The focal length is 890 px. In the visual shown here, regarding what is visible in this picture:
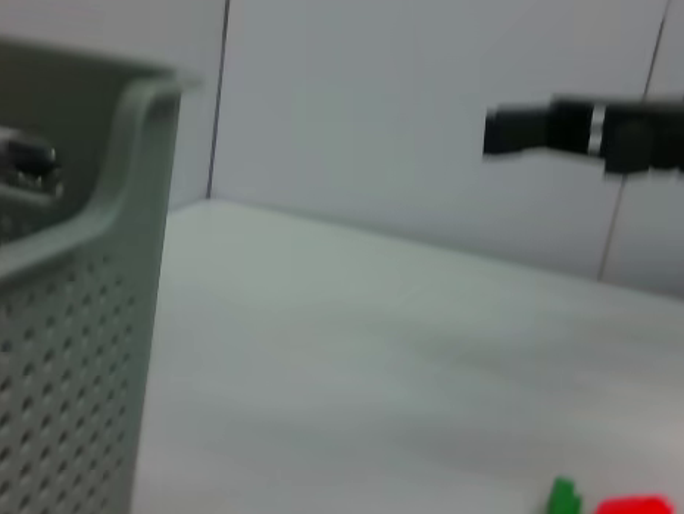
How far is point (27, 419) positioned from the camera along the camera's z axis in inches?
9.28

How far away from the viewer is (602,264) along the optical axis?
2.746ft

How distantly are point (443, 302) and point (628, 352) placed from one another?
0.137 metres

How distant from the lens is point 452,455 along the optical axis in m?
0.474

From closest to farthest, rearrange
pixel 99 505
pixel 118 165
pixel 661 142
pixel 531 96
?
1. pixel 118 165
2. pixel 99 505
3. pixel 661 142
4. pixel 531 96

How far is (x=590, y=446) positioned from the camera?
51.1 centimetres

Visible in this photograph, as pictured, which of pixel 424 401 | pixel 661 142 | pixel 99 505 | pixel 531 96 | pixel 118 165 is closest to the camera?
pixel 118 165

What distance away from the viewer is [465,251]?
33.96 inches

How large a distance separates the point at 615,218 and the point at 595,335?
0.174 meters

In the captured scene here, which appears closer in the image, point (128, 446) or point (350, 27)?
point (128, 446)

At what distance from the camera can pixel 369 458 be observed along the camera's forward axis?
45.8 centimetres

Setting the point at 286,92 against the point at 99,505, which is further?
the point at 286,92

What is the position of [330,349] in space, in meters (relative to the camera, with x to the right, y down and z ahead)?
(-0.008, 0.060, 0.582)

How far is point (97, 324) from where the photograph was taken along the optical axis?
0.267 m

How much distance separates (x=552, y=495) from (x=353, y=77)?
0.511 meters

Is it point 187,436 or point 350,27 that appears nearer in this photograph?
point 187,436

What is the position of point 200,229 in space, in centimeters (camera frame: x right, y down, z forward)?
(-12.7, -2.5, 80.2)

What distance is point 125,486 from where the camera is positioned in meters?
0.320

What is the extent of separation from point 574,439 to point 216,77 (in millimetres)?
516

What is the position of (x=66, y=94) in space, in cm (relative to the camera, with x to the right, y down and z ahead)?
(-10.3, -6.1, 33.2)

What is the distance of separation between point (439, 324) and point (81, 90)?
0.383m

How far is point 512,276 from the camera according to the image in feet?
2.621

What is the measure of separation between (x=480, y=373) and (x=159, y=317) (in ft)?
0.702
